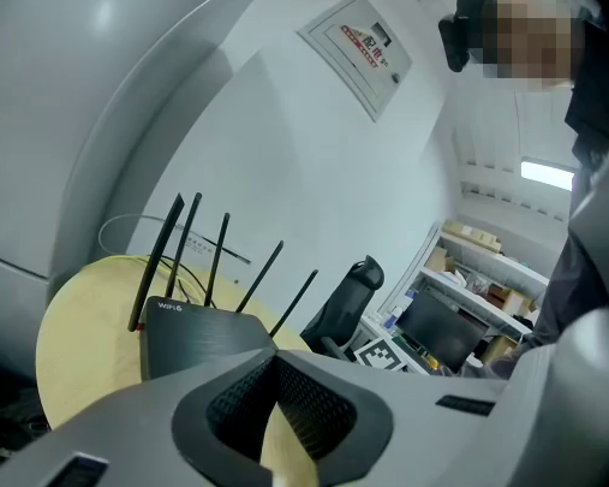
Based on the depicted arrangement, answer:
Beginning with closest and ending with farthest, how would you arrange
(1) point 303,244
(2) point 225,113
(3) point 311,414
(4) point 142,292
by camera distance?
(3) point 311,414 < (4) point 142,292 < (2) point 225,113 < (1) point 303,244

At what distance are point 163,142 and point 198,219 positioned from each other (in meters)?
0.282

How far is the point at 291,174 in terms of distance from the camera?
63.9cm

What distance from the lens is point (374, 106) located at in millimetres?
718

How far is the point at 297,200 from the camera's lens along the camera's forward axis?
684 mm

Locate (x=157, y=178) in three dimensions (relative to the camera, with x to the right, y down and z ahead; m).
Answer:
(-0.449, -0.215, 0.446)

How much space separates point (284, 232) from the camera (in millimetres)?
699

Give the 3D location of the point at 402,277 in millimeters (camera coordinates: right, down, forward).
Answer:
(1004, 326, 1736)

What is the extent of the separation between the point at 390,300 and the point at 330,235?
129.0cm

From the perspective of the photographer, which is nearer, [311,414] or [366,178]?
[311,414]

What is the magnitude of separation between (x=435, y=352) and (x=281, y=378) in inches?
66.34

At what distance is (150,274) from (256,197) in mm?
470

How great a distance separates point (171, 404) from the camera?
3.8 centimetres

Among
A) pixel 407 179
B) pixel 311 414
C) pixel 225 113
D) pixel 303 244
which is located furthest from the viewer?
pixel 407 179

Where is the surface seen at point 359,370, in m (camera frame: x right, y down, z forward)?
(0.026, 0.056, 0.070)

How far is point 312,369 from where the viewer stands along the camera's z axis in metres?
0.072

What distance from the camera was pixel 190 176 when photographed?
472mm

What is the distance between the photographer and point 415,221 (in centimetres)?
152.0

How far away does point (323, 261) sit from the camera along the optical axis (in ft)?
2.794

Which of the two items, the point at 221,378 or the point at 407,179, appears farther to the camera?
the point at 407,179

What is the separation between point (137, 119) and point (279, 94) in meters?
0.459

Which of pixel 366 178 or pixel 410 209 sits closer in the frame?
pixel 366 178

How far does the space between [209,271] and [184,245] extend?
0.348m
